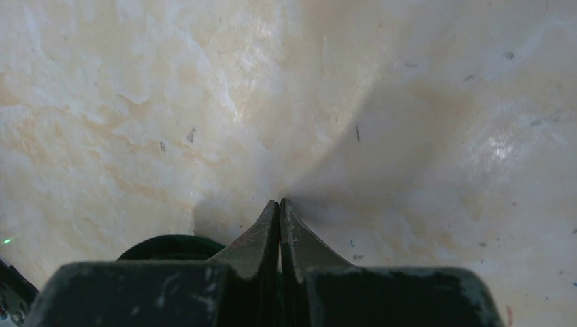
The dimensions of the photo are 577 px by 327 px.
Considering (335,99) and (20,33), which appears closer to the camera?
(335,99)

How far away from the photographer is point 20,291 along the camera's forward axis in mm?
352

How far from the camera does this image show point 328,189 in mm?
138

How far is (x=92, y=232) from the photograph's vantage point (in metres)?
0.245

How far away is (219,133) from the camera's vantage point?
154 millimetres

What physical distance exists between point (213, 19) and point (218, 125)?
0.162ft

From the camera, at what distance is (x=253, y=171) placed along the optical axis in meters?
0.153

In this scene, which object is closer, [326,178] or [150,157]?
[326,178]

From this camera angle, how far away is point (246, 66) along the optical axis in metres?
0.135

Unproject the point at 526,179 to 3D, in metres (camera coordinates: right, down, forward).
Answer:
(0.085, 0.005, 0.104)

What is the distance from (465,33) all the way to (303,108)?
6.5cm

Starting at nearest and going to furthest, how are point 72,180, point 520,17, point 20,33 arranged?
point 520,17, point 20,33, point 72,180

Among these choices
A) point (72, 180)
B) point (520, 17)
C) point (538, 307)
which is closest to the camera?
point (520, 17)

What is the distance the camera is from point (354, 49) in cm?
11.3

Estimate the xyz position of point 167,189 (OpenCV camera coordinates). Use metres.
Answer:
(-0.077, 0.015, 0.186)

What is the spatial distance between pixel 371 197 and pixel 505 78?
0.065 m

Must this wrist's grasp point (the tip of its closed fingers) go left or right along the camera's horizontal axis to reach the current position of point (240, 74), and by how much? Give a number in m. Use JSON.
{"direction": "left", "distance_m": 0.019}

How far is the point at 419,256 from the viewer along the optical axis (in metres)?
0.130

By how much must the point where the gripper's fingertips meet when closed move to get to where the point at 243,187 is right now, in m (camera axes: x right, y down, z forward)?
(-0.020, -0.009, 0.010)

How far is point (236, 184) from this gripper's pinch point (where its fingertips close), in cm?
2.9

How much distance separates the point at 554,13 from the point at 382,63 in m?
0.050

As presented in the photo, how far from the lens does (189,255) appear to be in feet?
0.592

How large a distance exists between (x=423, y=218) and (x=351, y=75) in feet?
0.219

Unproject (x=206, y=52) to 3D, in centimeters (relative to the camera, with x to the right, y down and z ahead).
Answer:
(-4.0, -5.4, 14.1)

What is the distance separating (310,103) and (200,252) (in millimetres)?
115

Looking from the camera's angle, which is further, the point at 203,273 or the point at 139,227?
the point at 139,227

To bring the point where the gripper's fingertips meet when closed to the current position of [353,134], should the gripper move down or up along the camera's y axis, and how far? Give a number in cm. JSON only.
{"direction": "up", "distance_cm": 3.3}
